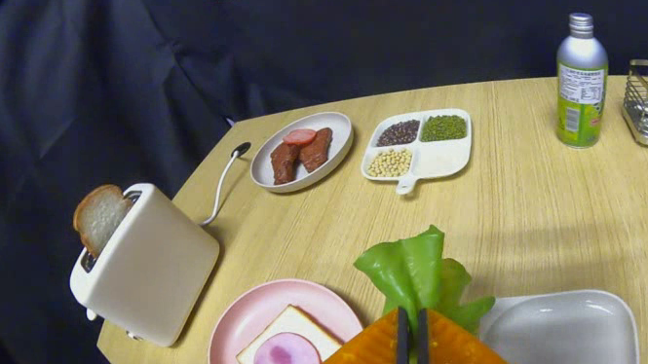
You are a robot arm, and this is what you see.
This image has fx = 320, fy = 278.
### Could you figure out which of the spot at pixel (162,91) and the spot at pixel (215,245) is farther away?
the spot at pixel (162,91)

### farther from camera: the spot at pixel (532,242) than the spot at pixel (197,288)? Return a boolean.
false

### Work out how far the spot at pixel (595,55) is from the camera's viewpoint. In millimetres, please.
219 mm

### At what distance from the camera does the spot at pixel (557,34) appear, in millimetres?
415 mm

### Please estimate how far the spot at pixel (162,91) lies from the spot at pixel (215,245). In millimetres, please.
848 mm

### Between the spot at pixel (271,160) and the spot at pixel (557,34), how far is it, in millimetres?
605 mm

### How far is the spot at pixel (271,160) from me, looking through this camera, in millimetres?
581 mm

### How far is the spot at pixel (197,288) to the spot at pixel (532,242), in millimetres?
438 mm

